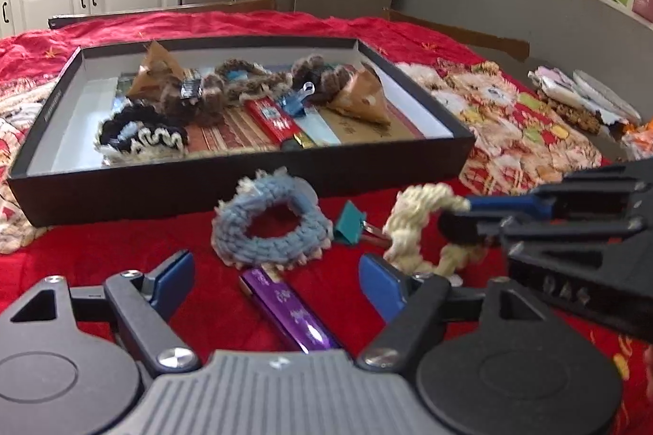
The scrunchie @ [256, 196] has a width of 6.1 cm.
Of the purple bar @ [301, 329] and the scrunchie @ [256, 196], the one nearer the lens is the purple bar.
